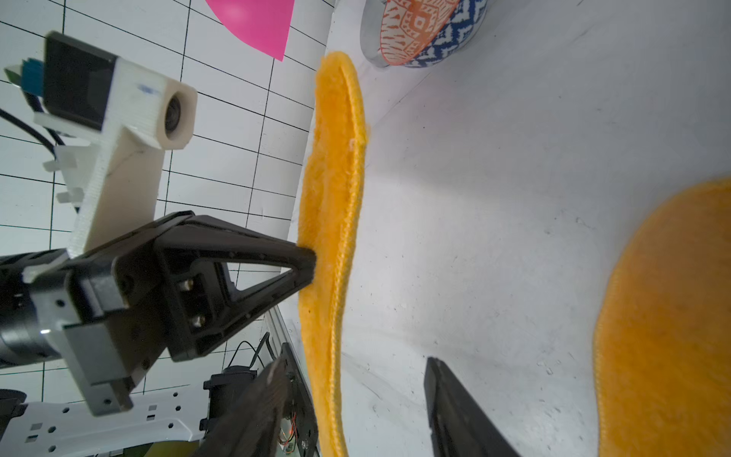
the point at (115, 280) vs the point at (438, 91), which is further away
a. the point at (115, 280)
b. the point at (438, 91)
b. the point at (438, 91)
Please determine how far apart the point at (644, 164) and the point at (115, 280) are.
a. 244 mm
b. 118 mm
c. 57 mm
a. 244 mm
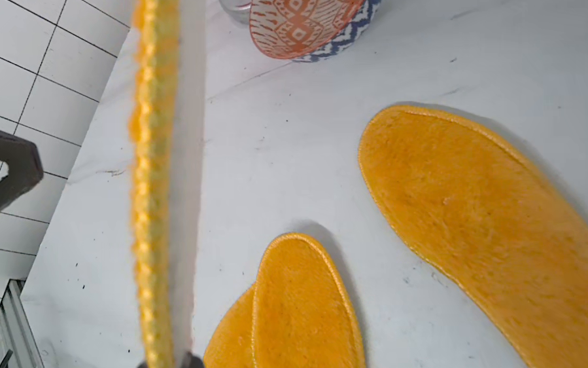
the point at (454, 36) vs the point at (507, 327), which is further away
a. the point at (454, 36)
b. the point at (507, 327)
a. the point at (454, 36)
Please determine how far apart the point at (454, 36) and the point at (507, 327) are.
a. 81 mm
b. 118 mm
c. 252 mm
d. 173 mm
d. 173 mm
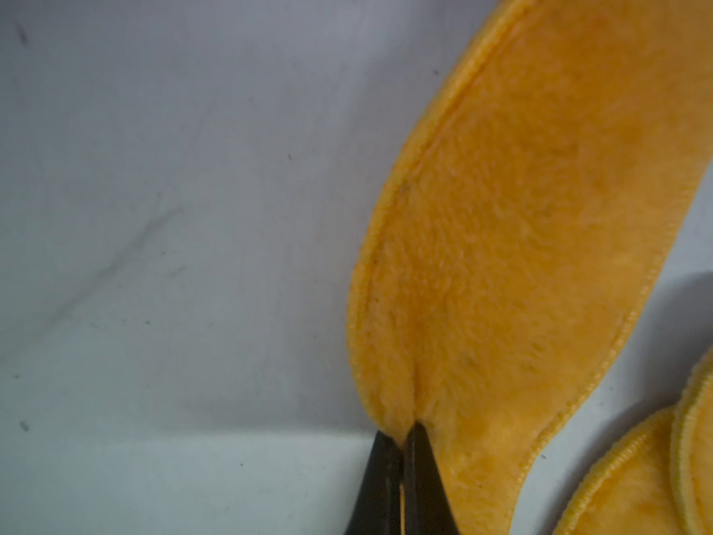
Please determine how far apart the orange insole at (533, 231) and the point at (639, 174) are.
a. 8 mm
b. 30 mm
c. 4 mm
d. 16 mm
b. 30 mm
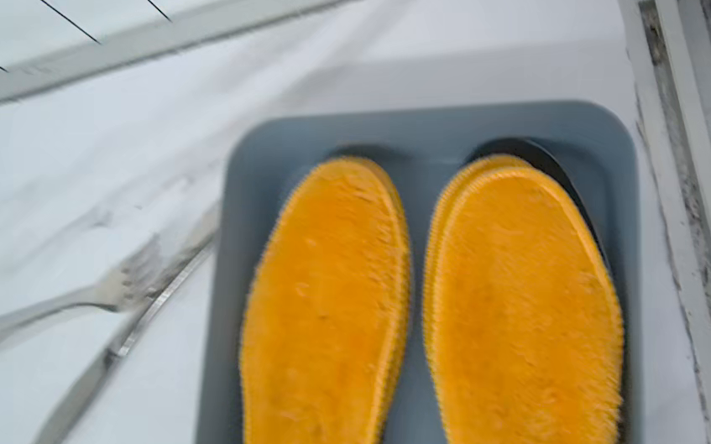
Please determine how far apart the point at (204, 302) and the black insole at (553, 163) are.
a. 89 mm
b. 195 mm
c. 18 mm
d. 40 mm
b. 195 mm
